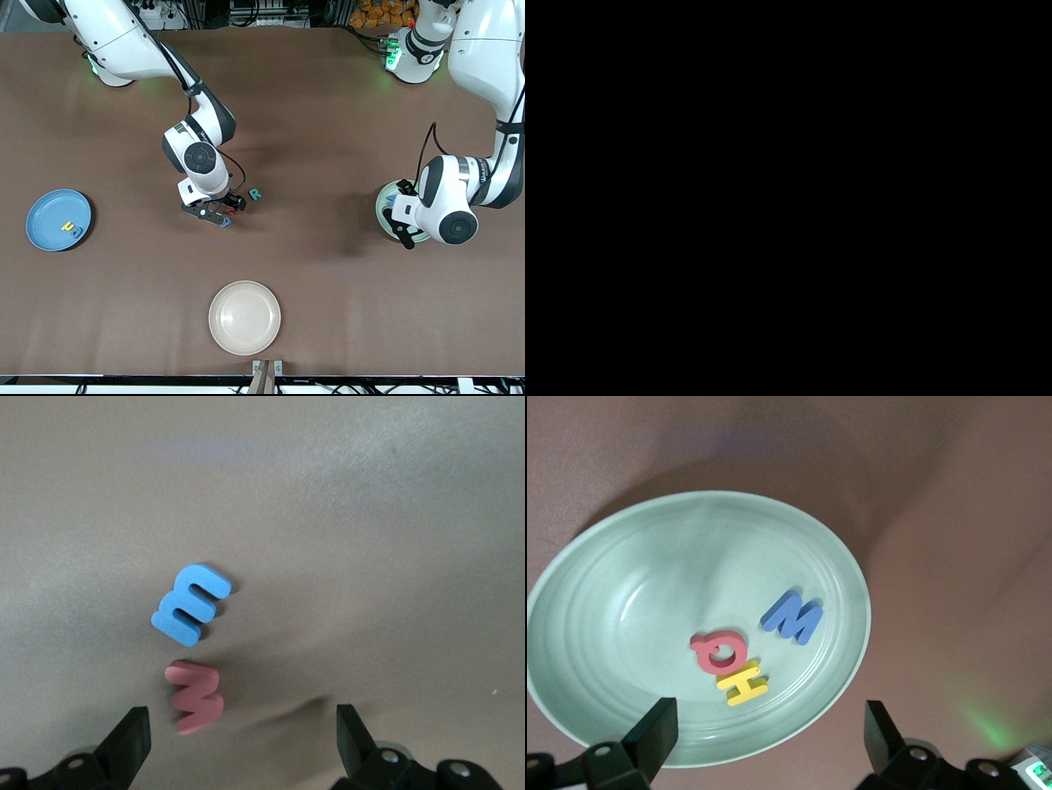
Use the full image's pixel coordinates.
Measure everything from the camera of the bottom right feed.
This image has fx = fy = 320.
Prompt: Could you work out the full three-part move from my fingertips to the pale mint green plate located at (627, 578)? Roughly is fine. Reply in plain English.
Response: 8 centimeters to the left, 7 centimeters up and 2 centimeters forward, gripper frame.

